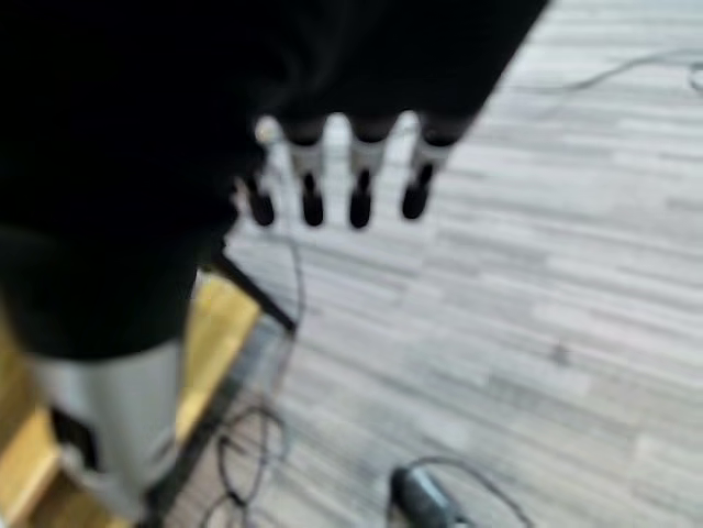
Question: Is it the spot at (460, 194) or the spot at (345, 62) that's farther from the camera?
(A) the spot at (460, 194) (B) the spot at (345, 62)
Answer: A

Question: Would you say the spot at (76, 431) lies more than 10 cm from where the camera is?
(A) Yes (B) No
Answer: B

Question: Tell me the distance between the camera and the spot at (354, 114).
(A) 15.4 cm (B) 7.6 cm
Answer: B

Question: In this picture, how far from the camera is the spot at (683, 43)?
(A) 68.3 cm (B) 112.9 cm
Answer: A

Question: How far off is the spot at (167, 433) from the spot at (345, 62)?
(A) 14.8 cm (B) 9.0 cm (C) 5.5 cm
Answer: B

